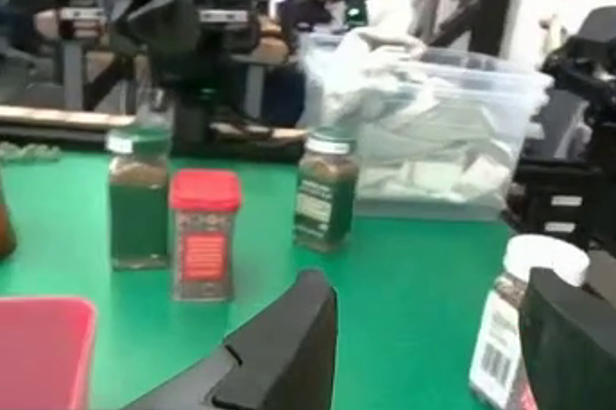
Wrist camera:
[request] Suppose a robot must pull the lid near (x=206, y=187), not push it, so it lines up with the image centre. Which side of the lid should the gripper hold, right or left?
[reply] right
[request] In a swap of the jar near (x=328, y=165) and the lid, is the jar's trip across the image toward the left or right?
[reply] left
